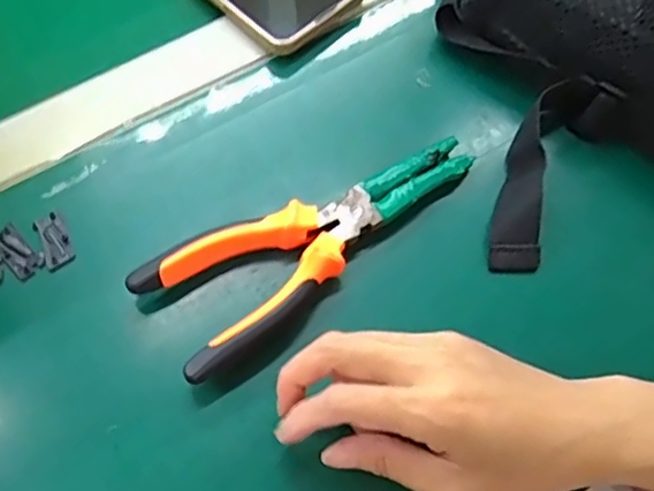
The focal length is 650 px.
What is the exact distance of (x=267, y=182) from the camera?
1.268 feet

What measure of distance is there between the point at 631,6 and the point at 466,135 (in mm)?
98

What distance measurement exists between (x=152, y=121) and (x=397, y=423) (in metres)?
0.241

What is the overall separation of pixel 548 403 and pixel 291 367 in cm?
11.0

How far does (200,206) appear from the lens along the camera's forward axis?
372mm

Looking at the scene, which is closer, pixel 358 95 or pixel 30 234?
pixel 30 234

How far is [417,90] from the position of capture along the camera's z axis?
0.419m

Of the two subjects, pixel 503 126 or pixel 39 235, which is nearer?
pixel 39 235

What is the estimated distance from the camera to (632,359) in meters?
0.428

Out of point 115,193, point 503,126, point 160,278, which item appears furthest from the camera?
point 503,126

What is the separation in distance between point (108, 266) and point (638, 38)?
0.304 meters

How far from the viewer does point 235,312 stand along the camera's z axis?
1.133 ft

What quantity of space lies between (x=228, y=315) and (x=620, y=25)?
0.831 feet

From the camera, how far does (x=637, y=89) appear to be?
0.381 m

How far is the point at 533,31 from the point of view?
1.322 feet

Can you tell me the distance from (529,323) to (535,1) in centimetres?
19.1

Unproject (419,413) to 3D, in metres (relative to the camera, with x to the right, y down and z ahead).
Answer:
(0.036, 0.069, 0.263)

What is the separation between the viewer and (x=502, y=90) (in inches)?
16.42

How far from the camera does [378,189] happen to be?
367 millimetres

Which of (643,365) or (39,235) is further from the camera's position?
(643,365)

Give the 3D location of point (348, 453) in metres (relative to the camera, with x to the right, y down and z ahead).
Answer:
(0.009, 0.097, 0.294)

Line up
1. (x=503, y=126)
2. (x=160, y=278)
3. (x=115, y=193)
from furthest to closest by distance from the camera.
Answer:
(x=503, y=126)
(x=115, y=193)
(x=160, y=278)

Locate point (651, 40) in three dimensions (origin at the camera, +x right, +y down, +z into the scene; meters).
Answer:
(0.162, -0.101, 0.380)
